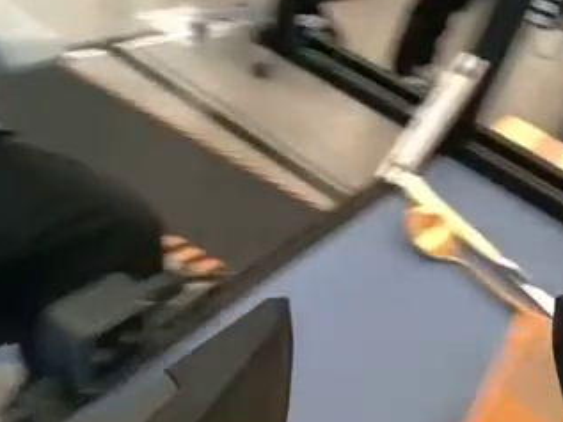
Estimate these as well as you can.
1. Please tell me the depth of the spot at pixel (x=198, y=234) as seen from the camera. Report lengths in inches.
72 inches.
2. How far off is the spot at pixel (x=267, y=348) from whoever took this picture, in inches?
3 inches.
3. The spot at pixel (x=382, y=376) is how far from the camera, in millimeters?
357 millimeters.
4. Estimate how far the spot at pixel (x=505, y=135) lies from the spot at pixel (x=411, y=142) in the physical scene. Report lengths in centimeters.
19 centimeters.
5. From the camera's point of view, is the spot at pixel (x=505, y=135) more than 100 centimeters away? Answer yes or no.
No.
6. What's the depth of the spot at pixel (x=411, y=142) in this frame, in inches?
21 inches.
